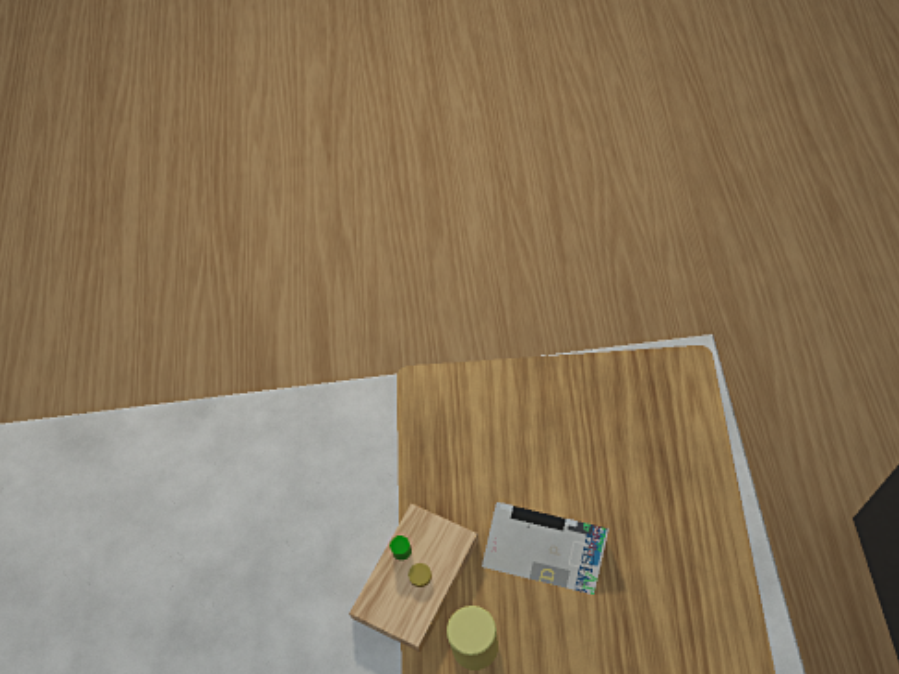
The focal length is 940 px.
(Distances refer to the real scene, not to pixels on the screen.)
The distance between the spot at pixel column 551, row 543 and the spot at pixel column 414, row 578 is 0.11 metres.
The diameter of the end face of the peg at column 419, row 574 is 0.02 metres.
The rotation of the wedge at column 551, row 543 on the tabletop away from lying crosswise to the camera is 17 degrees.
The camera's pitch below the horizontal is 58 degrees.
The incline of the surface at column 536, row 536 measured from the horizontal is 26 degrees.
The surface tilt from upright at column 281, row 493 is 90 degrees.
